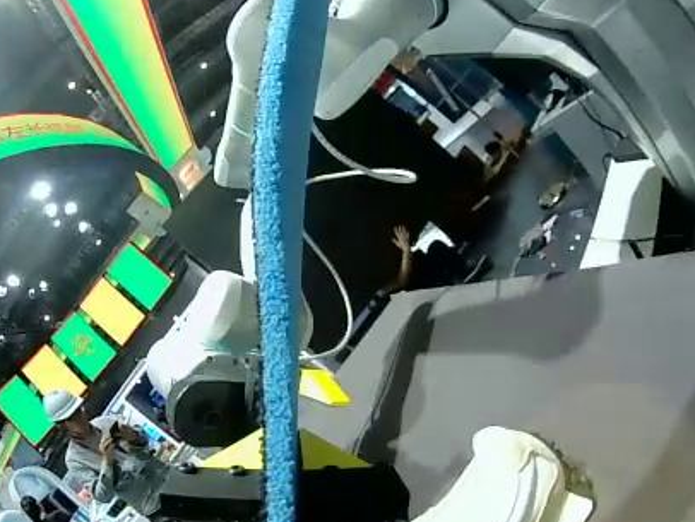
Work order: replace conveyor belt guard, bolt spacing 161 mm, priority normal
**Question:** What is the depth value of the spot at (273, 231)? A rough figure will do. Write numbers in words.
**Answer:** Seven centimetres.

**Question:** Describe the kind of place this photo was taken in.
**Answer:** It looks like a large indoor exhibition hall with a dark ceiling and bright lights.

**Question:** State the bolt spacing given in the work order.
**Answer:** 161 mm

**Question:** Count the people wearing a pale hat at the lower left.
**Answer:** One person

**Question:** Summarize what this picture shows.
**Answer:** A tilted view shows a fuzzy blue strip close to the camera, a white robot arm behind it, and a grey surface with a rounded white object on it.

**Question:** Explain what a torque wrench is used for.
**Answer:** It is used to tighten a bolt or nut to a specific torque.

